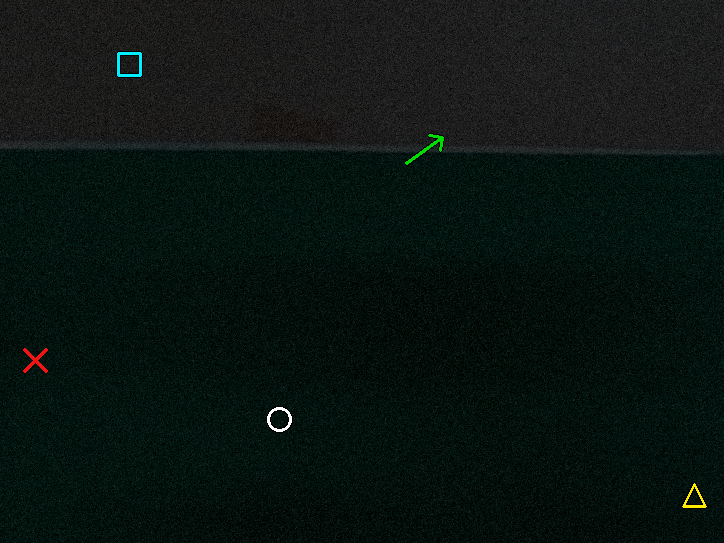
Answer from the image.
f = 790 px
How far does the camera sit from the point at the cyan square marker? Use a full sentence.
From where the picture was taken, the point at the cyan square marker is about 0.280 m away.
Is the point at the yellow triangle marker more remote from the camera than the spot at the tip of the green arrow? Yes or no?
No.
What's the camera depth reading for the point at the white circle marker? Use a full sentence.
The estimated depth of the point at the white circle marker from the camera is 0.211 m.
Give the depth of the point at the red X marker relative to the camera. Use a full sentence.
From the look of it, the point at the red X marker is 0.224 m from the camera.
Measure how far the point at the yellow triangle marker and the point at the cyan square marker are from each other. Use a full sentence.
The Euclidean distance from the point at the yellow triangle marker to the point at the cyan square marker measures 0.225 m.
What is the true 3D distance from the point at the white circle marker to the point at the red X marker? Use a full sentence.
The 3D distance between the point at the white circle marker and the point at the red X marker comes to 0.069 m.
